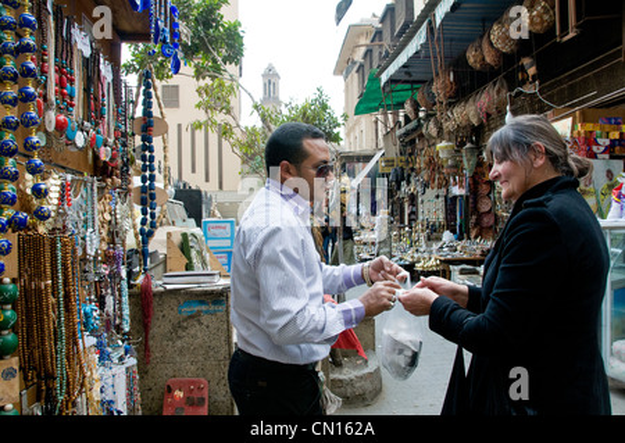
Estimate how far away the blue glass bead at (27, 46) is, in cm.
185.8
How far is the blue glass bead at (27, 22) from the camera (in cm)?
186.5
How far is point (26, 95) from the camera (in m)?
1.890
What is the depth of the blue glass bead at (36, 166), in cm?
198.4
